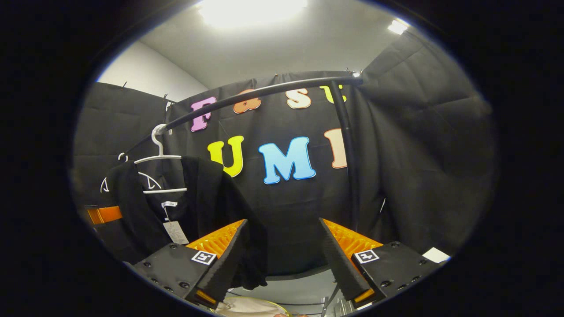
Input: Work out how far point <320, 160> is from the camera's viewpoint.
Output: It's roughly 0.886 meters from the lens.
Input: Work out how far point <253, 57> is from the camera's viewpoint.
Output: It's roughly 2.053 meters from the lens.
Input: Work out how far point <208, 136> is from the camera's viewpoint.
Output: It's roughly 0.970 meters from the lens.
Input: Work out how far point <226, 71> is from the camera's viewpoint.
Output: It's roughly 2.356 meters from the lens.
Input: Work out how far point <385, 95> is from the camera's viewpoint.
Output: It's roughly 0.657 meters from the lens.
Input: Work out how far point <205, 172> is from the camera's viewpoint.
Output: It's roughly 0.299 meters from the lens.
